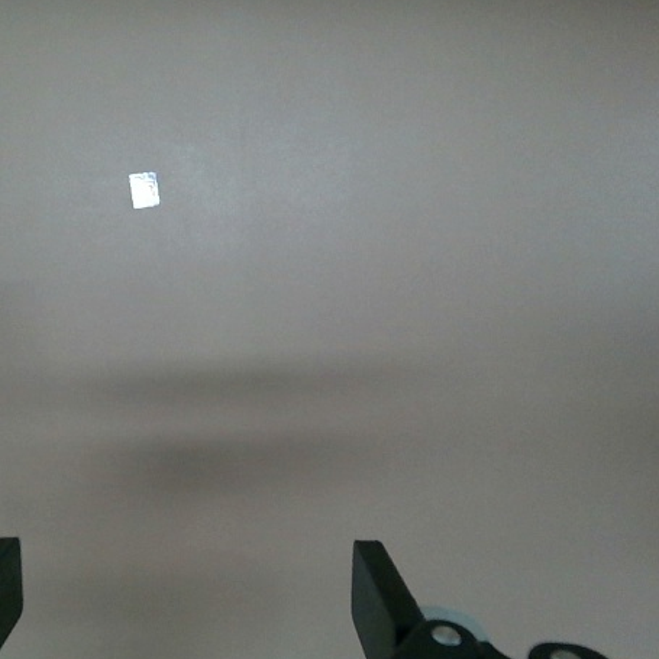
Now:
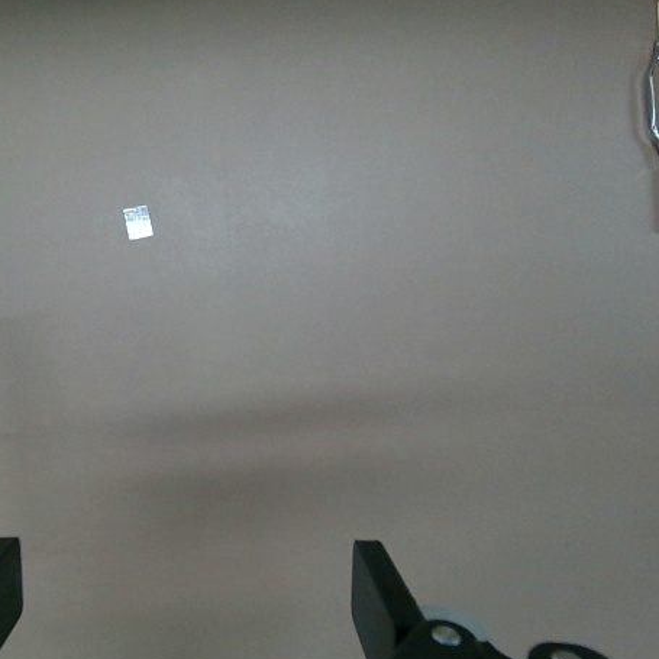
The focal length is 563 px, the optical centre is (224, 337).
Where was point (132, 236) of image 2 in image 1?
[137, 205]
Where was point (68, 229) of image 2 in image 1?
[67, 191]
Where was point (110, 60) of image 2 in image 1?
[125, 5]
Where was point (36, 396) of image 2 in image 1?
[22, 370]
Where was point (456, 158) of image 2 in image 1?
[488, 148]
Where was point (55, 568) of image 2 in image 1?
[32, 552]
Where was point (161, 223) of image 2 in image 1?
[169, 193]
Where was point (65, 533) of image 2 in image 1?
[45, 517]
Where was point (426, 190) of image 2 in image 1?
[454, 180]
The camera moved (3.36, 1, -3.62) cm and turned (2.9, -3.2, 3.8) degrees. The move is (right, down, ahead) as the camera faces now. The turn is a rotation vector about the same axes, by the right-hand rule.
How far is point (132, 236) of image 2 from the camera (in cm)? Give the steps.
Same point in image 1: (137, 205)
Lens distortion: small
Without the rotation = (137, 205) rotated by (-2.9, 3.2, -3.8) degrees = (162, 240)
Parallax in x = 162 - 132 = 30 px
Pixels from centre = 162 - 224 = -62 px
Depth = (focal length * move right - pixels from centre * move ahead) / parallax = (563 * 3.36 - (-62) * (-3.62)) / 30 = (1891.68 - 224.44) / 30 = 1667.24 / 30 = 55.6 cm
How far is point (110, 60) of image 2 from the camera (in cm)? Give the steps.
Same point in image 1: (125, 5)
Lens distortion: small
Without the rotation = (125, 5) rotated by (-2.9, 3.2, -3.8) degrees = (139, 51)
Parallax in x = 139 - 110 = 29 px
Pixels from centre = 139 - 224 = -85 px
Depth = (focal length * move right - pixels from centre * move ahead) / parallax = (563 * 3.36 - (-85) * (-3.62)) / 29 = (1891.68 - 307.7) / 29 = 1583.98 / 29 = 54.6 cm
